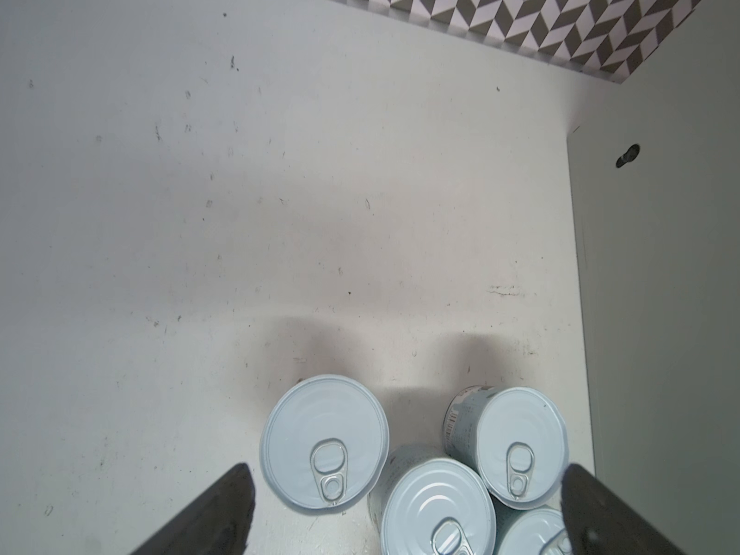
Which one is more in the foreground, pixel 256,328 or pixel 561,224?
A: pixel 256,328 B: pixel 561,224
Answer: A
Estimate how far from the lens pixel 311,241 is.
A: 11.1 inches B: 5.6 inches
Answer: A
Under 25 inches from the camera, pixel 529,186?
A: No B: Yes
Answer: B
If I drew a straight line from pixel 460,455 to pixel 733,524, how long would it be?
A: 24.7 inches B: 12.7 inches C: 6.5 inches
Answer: C
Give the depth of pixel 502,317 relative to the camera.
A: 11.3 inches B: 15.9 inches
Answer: A
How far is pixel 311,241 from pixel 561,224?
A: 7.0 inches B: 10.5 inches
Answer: B
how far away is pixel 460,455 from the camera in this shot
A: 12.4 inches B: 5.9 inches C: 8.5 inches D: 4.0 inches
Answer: C
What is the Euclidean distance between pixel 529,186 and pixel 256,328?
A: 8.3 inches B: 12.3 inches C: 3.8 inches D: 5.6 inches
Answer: B
